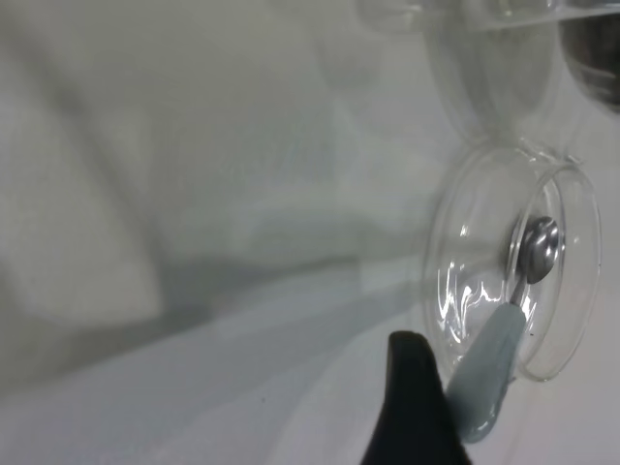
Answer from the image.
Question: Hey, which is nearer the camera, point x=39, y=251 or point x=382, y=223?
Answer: Point x=39, y=251.

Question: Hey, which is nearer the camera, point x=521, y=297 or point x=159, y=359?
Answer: Point x=159, y=359.

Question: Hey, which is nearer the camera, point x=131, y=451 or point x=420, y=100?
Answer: Point x=131, y=451.

